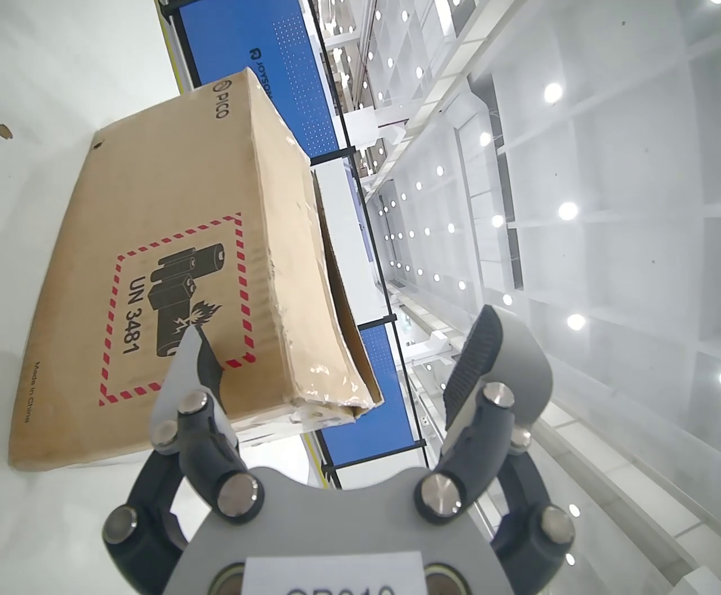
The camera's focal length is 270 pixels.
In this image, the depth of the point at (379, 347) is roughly 269.5 cm.
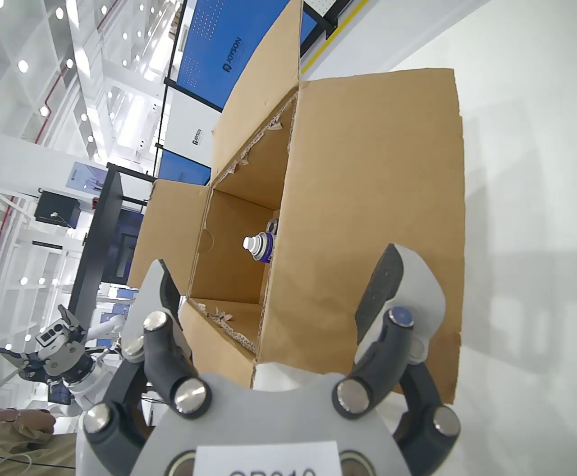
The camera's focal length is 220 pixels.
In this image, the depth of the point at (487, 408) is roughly 15.8 cm.
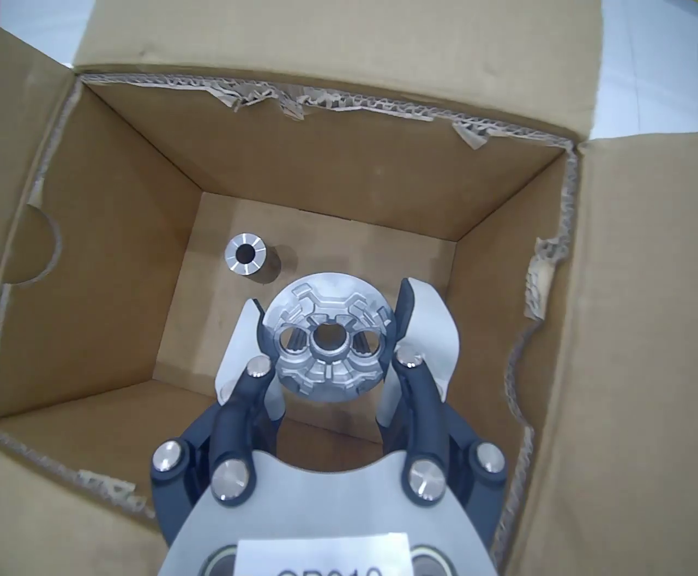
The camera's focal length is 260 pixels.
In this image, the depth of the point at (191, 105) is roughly 16.1 cm.
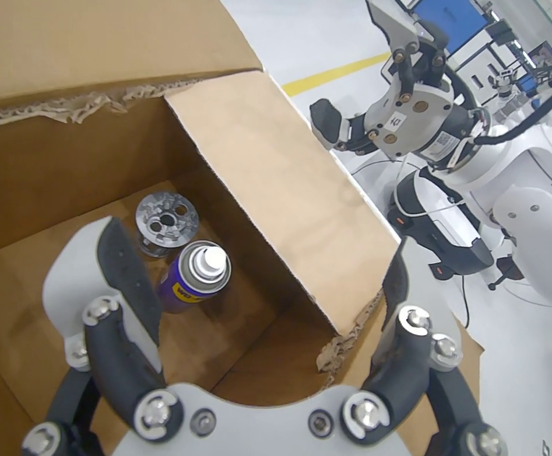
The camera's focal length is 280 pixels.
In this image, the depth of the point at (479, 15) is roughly 570.4 cm.
